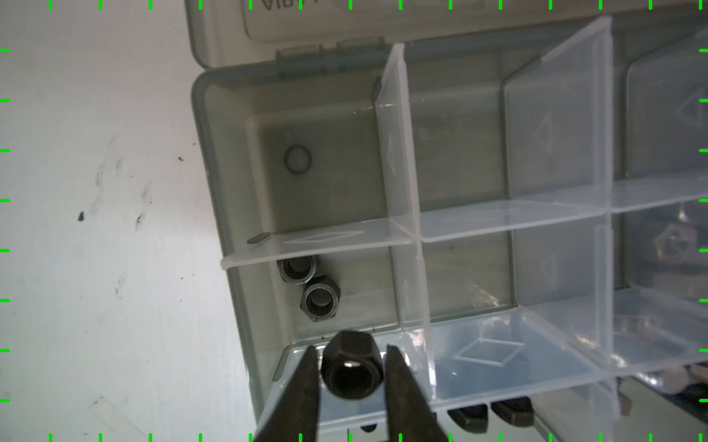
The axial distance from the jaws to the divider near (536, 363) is 1.0 centimetres.
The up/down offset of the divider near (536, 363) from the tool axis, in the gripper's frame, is 1.8 centimetres down.
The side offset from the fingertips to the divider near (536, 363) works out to 8.4 centimetres to the right.
